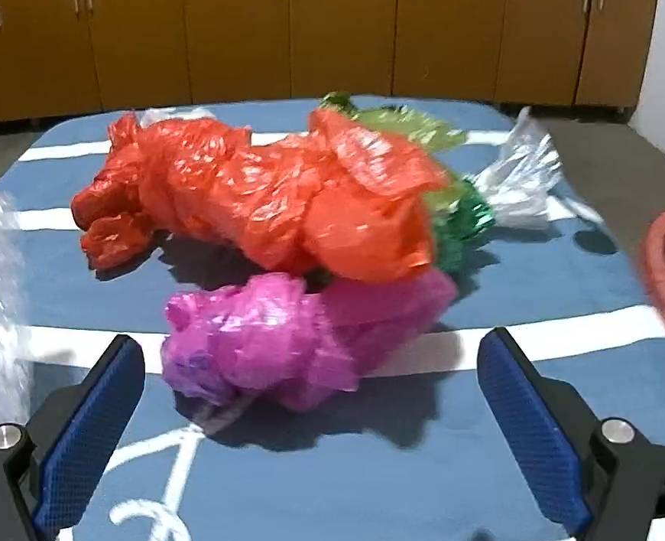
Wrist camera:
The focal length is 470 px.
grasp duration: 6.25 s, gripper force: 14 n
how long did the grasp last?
6.25 s

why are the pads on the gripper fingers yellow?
they aren't yellow, the pads are blue.

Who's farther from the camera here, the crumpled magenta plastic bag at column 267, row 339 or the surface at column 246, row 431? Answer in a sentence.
The surface at column 246, row 431 sits farther back.

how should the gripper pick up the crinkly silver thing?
pinch it gently, it's thin

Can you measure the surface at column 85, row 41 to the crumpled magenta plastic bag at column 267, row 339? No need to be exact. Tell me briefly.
roughly 68 inches

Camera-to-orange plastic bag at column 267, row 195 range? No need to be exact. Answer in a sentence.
Its depth is about 8 inches.

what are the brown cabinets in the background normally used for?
they're used for storing things.

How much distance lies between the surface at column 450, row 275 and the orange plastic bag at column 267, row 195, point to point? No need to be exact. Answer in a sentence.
That's roughly 6 inches.

